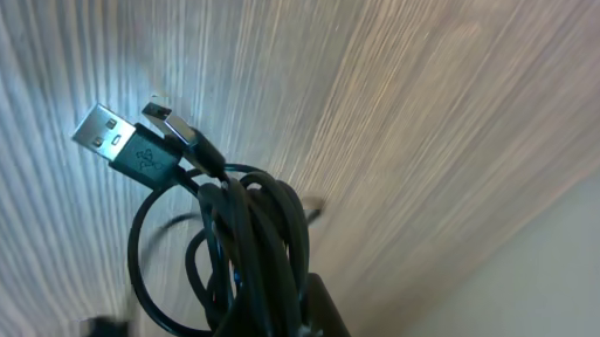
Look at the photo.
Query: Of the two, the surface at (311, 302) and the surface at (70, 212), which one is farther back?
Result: The surface at (70, 212)
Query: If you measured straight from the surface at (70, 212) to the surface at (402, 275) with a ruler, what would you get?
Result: 44.1 cm
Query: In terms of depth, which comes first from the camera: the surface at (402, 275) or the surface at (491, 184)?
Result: The surface at (491, 184)
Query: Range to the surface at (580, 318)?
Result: 49.4 cm
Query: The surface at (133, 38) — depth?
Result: 17.6 cm
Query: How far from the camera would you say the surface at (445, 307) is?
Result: 70.5 cm
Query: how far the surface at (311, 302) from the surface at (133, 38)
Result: 15.6 cm
